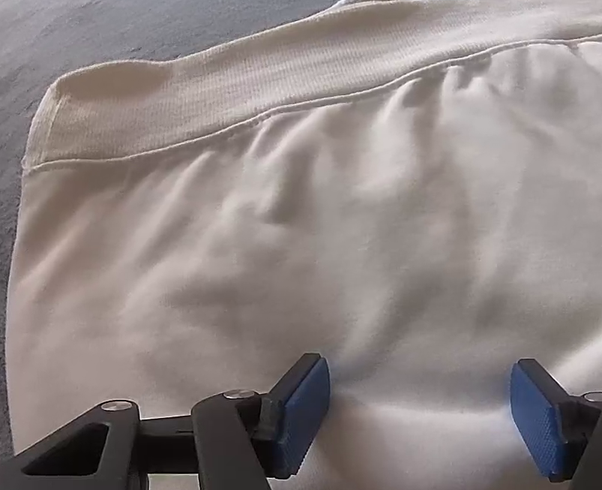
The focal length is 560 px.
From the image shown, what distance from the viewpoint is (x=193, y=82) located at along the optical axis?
25.3 centimetres

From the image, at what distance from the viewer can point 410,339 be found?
0.166 m

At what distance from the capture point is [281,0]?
313mm

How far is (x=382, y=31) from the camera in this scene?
0.257m

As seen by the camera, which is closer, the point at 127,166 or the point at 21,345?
the point at 21,345

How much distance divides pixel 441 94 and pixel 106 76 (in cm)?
15.5

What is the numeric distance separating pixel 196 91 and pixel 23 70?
0.154 metres

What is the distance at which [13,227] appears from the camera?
23.3 centimetres

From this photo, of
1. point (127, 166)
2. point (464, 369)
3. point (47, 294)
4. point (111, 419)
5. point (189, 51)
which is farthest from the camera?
point (189, 51)

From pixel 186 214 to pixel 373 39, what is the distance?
0.403ft

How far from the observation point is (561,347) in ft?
0.513

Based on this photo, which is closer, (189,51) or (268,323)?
(268,323)

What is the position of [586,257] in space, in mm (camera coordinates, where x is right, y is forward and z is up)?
(94, 172, -4)

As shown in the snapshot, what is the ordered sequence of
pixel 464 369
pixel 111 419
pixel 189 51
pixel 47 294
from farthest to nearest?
pixel 189 51
pixel 47 294
pixel 464 369
pixel 111 419

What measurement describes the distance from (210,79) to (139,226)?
3.30 inches

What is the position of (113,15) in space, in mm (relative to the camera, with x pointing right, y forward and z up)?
(-129, 338, 147)

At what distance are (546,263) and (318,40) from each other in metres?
0.152

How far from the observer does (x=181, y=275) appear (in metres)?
0.191

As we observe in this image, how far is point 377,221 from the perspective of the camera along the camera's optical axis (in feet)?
0.632

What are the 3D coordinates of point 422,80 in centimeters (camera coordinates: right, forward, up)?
(5.0, 23.1, 7.0)

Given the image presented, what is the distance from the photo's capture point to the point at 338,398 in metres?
0.158

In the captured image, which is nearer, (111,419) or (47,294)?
(111,419)

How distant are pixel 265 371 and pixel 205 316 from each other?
28 mm
